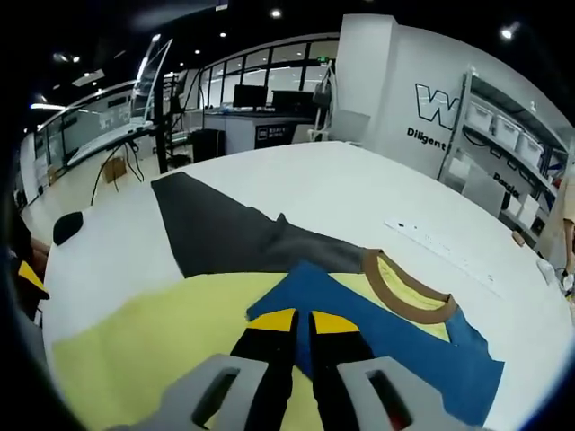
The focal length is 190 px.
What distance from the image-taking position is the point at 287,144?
2.192 metres

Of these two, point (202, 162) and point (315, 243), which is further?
point (202, 162)

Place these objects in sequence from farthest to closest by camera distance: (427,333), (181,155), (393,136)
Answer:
(181,155) > (393,136) > (427,333)

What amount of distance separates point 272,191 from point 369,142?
224.2 centimetres

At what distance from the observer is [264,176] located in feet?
1.288

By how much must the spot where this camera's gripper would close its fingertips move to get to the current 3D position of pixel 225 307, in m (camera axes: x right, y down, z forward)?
(-0.076, 0.017, 0.018)

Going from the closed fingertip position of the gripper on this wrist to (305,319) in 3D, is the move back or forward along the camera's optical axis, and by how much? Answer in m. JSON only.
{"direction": "forward", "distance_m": 0.020}

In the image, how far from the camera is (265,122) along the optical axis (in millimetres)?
1808

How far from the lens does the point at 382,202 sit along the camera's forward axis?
368mm

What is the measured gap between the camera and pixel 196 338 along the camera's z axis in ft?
0.384

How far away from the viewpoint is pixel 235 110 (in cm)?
217.4

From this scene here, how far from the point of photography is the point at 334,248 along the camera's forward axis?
8.95 inches

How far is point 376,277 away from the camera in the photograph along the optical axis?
0.631ft

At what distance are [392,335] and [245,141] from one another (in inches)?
84.09

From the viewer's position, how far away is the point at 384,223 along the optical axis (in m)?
0.301

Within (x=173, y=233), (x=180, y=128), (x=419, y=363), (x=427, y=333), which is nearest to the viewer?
(x=419, y=363)

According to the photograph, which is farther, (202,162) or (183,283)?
(202,162)

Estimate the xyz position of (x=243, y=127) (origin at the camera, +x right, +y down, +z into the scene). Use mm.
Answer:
(-598, -1060, 1811)

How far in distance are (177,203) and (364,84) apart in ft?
7.762

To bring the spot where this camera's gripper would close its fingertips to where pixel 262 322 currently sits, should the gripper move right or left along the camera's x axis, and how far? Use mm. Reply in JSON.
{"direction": "left", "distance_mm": 30}

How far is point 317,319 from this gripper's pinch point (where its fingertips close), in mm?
35

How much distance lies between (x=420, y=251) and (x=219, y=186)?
0.368 metres

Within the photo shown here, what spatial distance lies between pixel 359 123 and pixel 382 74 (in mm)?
737

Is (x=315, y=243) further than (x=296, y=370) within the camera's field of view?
Yes

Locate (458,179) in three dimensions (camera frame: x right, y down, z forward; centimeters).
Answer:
(143.5, -41.6, 122.0)

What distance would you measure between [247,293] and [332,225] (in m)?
0.162

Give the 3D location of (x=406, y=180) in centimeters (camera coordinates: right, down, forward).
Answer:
(35.9, -15.1, 54.9)
